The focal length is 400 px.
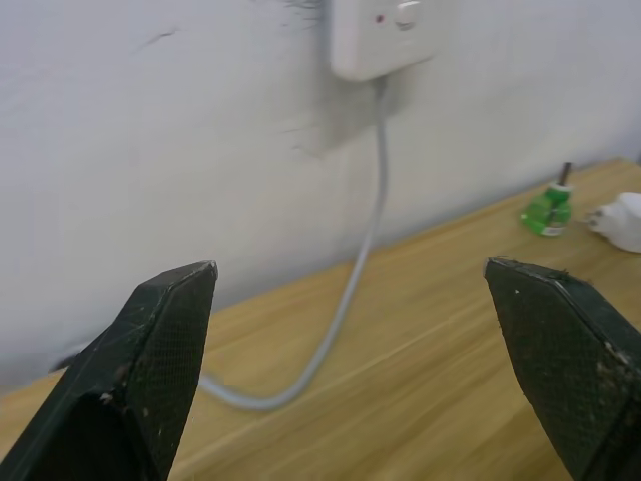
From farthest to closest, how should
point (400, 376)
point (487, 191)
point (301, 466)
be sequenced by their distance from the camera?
1. point (487, 191)
2. point (400, 376)
3. point (301, 466)

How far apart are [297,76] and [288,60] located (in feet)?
0.045

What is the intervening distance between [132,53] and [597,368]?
0.232m

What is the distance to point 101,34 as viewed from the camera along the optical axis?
0.192m

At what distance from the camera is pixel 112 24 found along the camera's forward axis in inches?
7.58

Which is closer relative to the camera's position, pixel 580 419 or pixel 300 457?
pixel 580 419

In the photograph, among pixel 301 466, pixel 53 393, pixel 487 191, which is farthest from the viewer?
pixel 487 191

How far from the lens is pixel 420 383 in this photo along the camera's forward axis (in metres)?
0.284

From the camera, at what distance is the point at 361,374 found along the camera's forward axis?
0.286 m

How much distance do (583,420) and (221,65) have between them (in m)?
0.237

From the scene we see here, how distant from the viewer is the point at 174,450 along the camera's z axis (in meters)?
0.073

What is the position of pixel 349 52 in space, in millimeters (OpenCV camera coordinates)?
(19, -112, 237)

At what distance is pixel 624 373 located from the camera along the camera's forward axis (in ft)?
0.191

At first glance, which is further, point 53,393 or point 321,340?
point 321,340

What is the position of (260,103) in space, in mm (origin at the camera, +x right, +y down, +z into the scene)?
(-37, -89, 260)

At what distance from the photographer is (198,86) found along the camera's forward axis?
0.232 meters

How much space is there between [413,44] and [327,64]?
0.193ft

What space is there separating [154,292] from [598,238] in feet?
1.531

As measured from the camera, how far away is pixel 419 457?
24.5cm

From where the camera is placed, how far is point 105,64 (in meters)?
0.200

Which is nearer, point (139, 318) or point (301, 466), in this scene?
point (139, 318)

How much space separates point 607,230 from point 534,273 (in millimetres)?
411

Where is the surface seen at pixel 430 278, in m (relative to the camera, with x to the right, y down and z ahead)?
(0.103, 0.036, 0.361)
